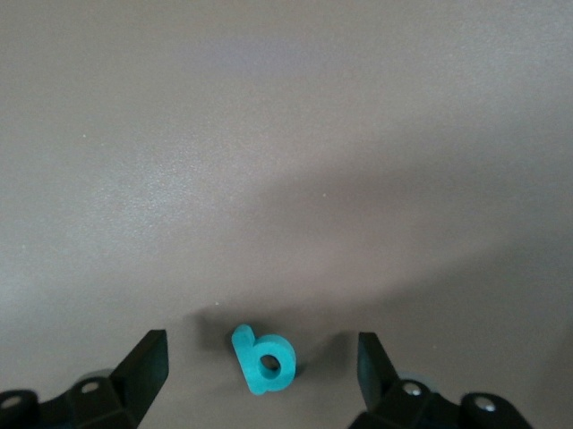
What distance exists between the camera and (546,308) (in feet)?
0.496

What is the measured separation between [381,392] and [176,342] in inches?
4.00

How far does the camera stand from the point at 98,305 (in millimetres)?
171

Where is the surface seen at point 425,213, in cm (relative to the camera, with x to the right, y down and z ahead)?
(6.0, -0.1, 15.2)

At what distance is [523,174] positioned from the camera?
14.6 centimetres

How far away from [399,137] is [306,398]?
0.424 ft

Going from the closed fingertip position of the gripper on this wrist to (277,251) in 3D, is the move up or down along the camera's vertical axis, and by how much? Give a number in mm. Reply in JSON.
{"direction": "up", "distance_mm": 43}

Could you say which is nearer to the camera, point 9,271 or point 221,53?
point 221,53

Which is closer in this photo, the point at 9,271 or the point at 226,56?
the point at 226,56

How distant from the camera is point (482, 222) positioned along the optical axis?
0.150 meters

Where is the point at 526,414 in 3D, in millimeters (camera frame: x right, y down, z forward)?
(109, 91, 157)

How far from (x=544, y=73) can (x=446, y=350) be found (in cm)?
12.6

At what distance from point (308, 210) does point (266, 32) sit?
0.080 metres

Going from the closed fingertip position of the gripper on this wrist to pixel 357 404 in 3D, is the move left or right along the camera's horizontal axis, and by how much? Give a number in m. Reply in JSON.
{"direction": "right", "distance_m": 0.044}

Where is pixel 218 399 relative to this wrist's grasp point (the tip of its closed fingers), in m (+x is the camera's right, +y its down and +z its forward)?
(-0.024, 0.031, 0.006)

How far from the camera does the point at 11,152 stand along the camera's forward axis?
0.167m

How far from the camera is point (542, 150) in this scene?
145mm

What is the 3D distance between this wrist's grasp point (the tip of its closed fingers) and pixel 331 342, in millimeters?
31

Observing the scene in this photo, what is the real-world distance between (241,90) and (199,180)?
0.045 metres

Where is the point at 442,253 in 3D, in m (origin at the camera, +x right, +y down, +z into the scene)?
(0.068, 0.017, 0.153)

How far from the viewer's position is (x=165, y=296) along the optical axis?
16.7 centimetres

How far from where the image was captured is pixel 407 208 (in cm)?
15.2

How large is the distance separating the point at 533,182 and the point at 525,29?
0.063 meters

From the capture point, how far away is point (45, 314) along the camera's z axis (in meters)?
0.174
